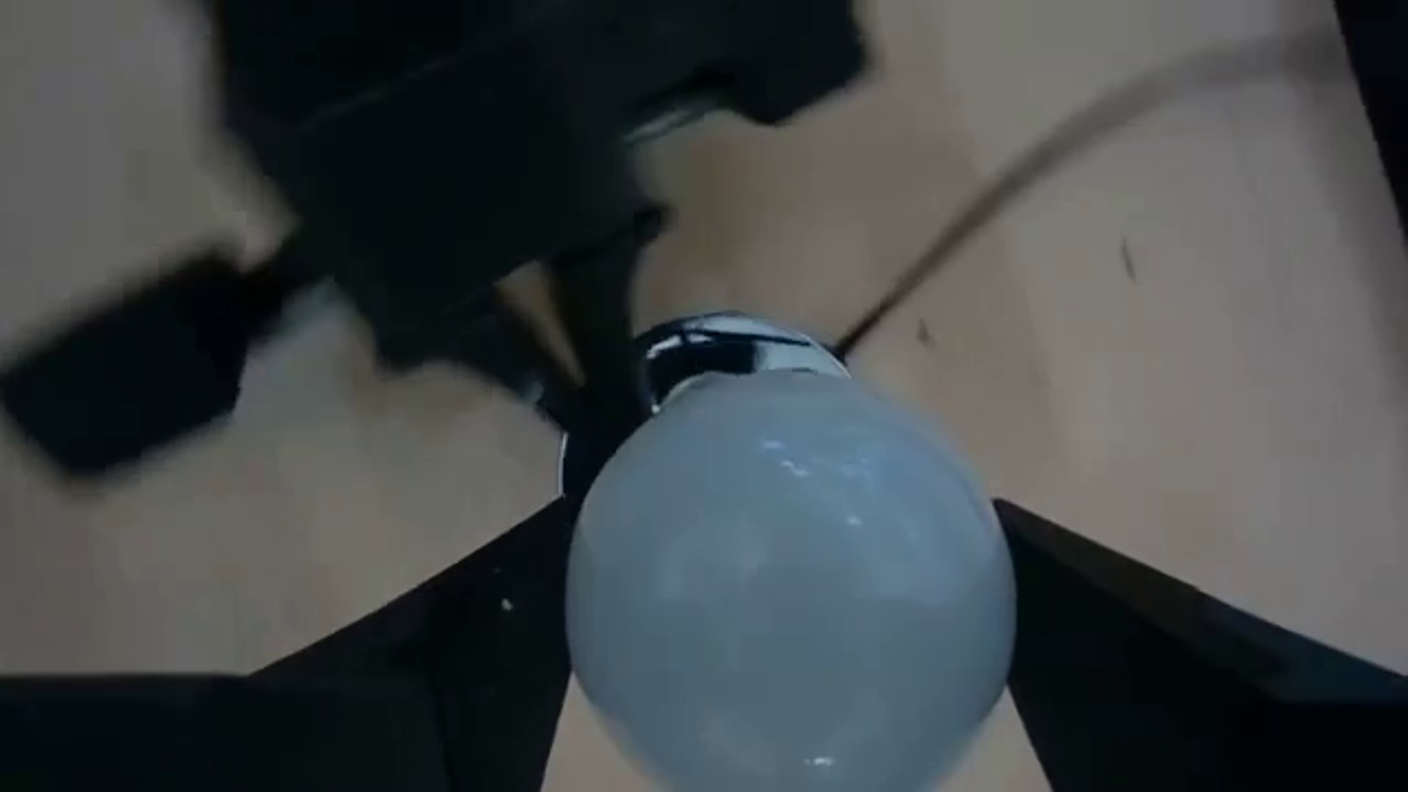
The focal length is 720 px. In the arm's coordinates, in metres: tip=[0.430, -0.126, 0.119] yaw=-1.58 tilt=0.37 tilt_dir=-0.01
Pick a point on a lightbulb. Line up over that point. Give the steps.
Lightbulb: pixel (786, 577)
Where the gripper would land: (782, 520)
Error right in the image ≈ -0.002 m
Error up in the image ≈ -0.003 m
Image right, in the arm's axes = (cos(yaw), sin(yaw)) = (cos(-1.58), sin(-1.58)) = (-0.009, -1.000)
Image up, in the arm's axes = (-sin(yaw), cos(yaw)) = (1.000, -0.009)
Move = error right · image right + error up · image up = -0.002 · (-0.009, -1.000) + (-0.003) · (1.000, -0.009) = (-0.003, 0.002) m
New position = tip + move = (0.430, -0.126) + (-0.003, 0.002) = (0.427, -0.124) m
Distance to move = √((-0.003)² + 0.002²) = 0.004 m
Lined up to begin with (within 0.02 m)? 0.004 < 0.02, so yes
